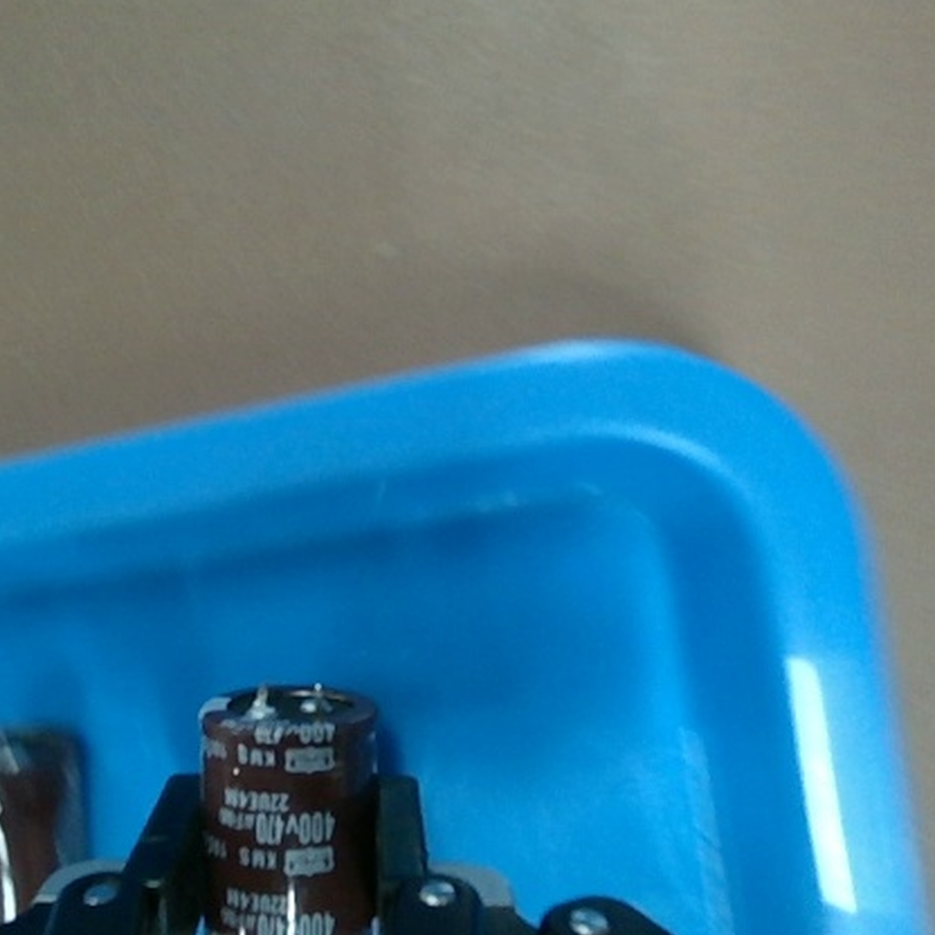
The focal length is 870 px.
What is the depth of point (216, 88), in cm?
16.4
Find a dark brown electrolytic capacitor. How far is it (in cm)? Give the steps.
Location: (288, 754)
Edges: (207, 847), (371, 847)
Apparent size = 371 − 207 = 164 px
True size ≈ 2.6 cm
Depth = focal length × true size / apparent size = 870 × 2.6 / 164 = 13.8 cm
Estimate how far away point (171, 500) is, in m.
0.139
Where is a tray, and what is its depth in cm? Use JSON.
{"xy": [585, 565], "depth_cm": 15.7}
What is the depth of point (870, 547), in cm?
14.8
